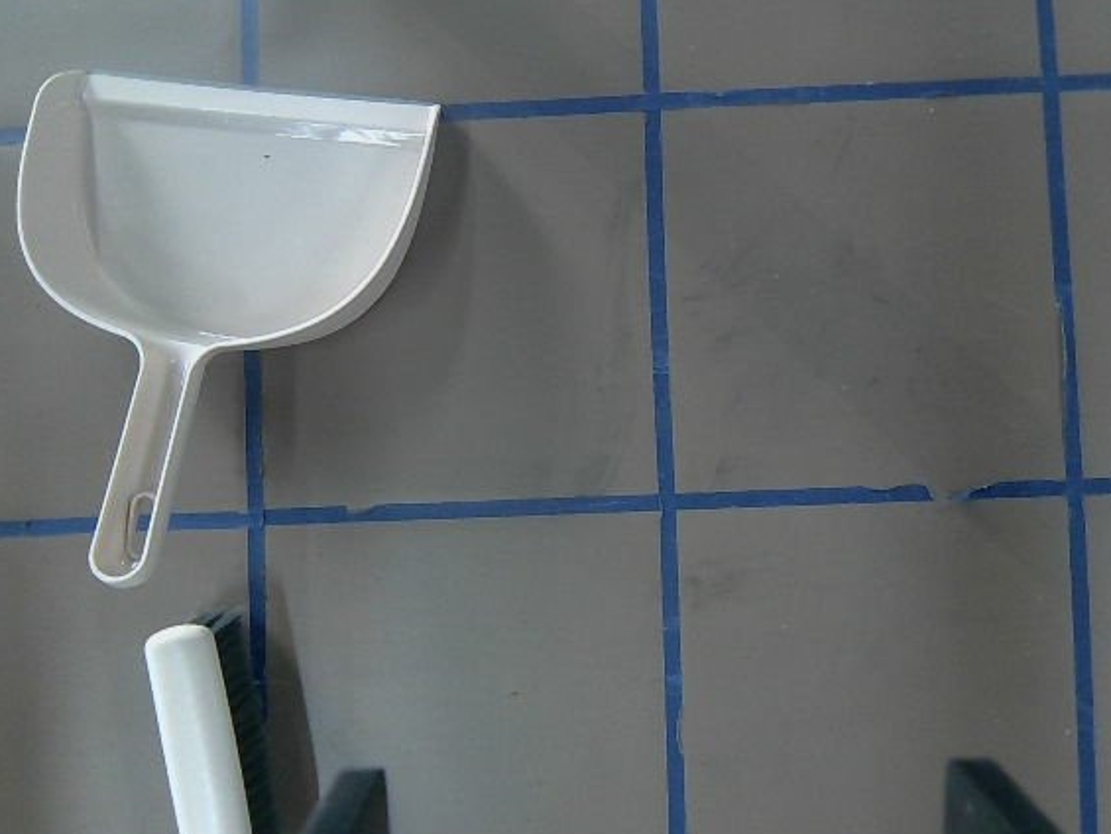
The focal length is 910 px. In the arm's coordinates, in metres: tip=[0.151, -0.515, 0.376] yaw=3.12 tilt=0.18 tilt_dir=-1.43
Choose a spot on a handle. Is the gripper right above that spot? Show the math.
Handle: at (168, 384)
Spot straight below the gripper: (637, 610)
Gap right in the image: about -0.259 m
Gap up in the image: about 0.130 m
Image right, in the arm's axes = (cos(yaw), sin(yaw)) = (cos(3.12), sin(3.12)) = (-1.000, 0.022)
Image up, in the arm's axes = (-sin(yaw), cos(yaw)) = (-0.022, -1.000)
Move = gap right * image right + gap up * image up = -0.259 * (-1.000, 0.022) + 0.130 * (-0.022, -1.000) = (0.256, -0.136) m
Goal = tip + move = (0.151, -0.515) + (0.256, -0.136) = (0.407, -0.651) m
Distance to move = sqrt(0.256^2 + (-0.136)^2) = 0.290 m
Lined up (within 0.02 m)? 0.290 >= 0.02, so no
